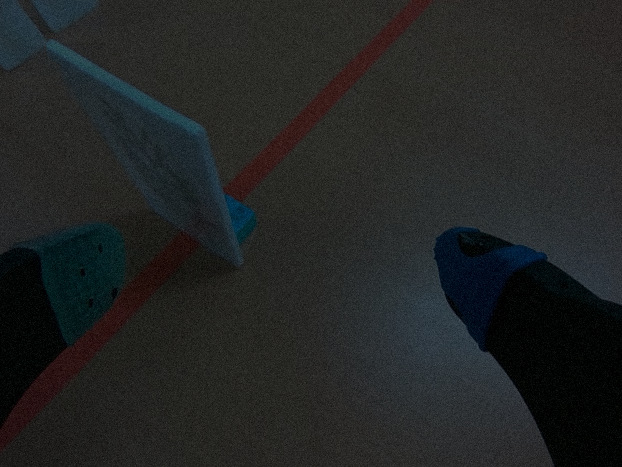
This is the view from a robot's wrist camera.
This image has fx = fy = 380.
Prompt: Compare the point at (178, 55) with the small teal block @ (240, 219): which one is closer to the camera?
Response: The small teal block @ (240, 219).

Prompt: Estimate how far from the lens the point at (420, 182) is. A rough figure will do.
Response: 321 millimeters.

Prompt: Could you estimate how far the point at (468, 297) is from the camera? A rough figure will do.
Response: 94 millimeters.

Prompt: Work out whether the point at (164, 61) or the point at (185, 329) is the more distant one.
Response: The point at (164, 61).

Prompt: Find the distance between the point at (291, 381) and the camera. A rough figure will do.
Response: 257 millimeters.

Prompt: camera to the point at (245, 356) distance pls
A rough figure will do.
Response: 265 millimeters.

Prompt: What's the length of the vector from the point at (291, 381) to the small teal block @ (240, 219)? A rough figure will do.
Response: 121 millimeters.

